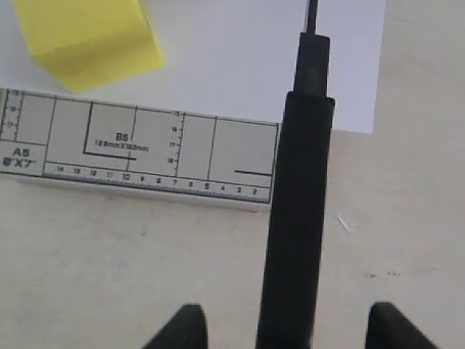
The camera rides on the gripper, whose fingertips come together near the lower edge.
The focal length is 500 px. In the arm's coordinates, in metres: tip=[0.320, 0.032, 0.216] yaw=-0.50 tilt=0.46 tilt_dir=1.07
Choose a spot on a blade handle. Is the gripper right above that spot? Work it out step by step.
Blade handle: at (297, 237)
Going straight down, the gripper lands at: (285, 317)
Offset right in the image: about 0.004 m
Offset up in the image: about 0.026 m
Image right, in the arm's axes = (cos(yaw), sin(yaw)) = (cos(-0.50), sin(-0.50)) = (0.878, -0.479)
Image up, in the arm's axes = (-sin(yaw), cos(yaw)) = (0.479, 0.878)
Move = offset right * image right + offset up * image up = 0.004 * (0.878, -0.479) + 0.026 * (0.479, 0.878) = (0.016, 0.021) m
Target = tip + move = (0.320, 0.032) + (0.016, 0.021) = (0.336, 0.053) m
Length of the move = sqrt(0.016^2 + 0.021^2) = 0.026 m
Lined up (within 0.02 m)? 0.026 >= 0.02, so no
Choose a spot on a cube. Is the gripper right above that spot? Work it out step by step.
Cube: at (88, 26)
Going straight down, the gripper lands at: (285, 317)
Offset right in the image: about -0.103 m
Offset up in the image: about 0.136 m
Image right, in the arm's axes = (cos(yaw), sin(yaw)) = (cos(-0.50), sin(-0.50)) = (0.878, -0.479)
Image up, in the arm's axes = (-sin(yaw), cos(yaw)) = (0.479, 0.878)
Move = offset right * image right + offset up * image up = -0.103 * (0.878, -0.479) + 0.136 * (0.479, 0.878) = (-0.025, 0.169) m
Target = tip + move = (0.320, 0.032) + (-0.025, 0.169) = (0.295, 0.201) m
Length of the move = sqrt((-0.025)^2 + 0.169^2) = 0.171 m
Lined up (within 0.02 m)? 0.171 >= 0.02, so no
